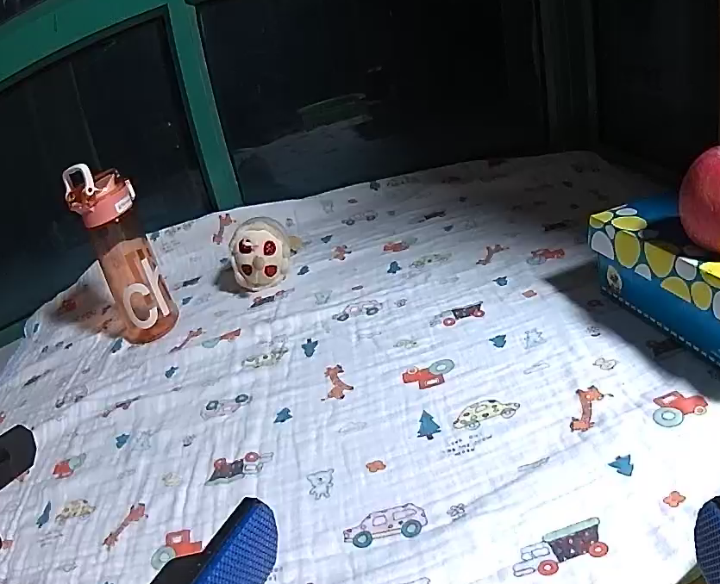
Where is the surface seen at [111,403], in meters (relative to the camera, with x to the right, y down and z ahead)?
(-0.282, 0.112, 0.538)

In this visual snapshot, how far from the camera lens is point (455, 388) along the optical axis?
416 millimetres

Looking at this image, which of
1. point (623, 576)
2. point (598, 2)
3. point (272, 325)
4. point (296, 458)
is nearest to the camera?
point (623, 576)

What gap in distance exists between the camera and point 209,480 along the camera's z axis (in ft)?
1.294

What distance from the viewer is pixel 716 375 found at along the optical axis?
0.333 m

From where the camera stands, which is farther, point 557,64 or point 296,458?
point 557,64

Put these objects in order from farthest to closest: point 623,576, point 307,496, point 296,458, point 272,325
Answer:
point 272,325, point 296,458, point 307,496, point 623,576

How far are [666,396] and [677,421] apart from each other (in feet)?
0.095

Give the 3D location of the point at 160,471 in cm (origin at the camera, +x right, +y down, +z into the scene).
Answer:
(-17.8, 14.6, 41.9)

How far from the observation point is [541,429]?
349 mm

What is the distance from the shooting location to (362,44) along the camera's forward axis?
2.575ft

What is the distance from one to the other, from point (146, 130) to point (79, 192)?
0.262 meters

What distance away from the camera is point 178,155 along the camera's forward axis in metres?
0.806

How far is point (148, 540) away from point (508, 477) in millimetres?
273

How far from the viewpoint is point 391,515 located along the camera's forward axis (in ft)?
1.052

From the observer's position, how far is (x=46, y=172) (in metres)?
0.766

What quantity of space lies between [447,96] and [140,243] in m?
0.541

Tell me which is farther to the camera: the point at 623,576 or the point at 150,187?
the point at 150,187

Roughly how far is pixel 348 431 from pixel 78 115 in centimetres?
69.2

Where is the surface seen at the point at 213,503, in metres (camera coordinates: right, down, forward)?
(-0.117, 0.154, 0.371)

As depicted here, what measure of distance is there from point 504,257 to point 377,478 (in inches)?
13.06

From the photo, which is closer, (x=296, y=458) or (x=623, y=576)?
(x=623, y=576)

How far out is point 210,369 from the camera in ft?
1.780
